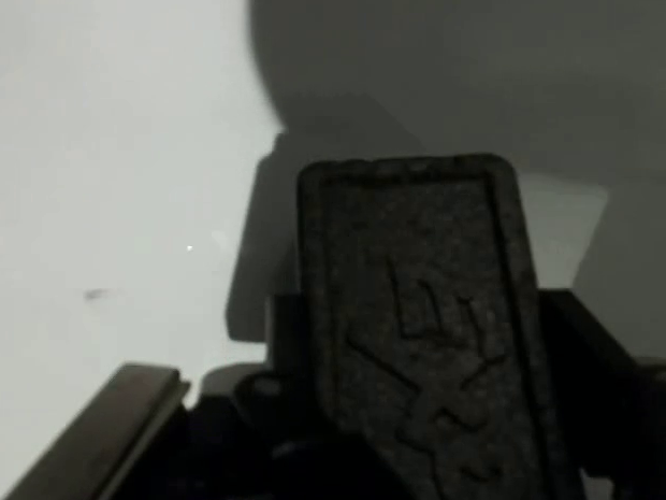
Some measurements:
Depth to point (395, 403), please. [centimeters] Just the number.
15.0
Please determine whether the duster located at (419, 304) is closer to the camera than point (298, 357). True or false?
false
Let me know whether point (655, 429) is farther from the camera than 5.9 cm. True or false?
true
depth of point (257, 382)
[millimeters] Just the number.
123
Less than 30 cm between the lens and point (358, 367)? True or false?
true
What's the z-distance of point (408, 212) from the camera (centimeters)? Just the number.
17.2
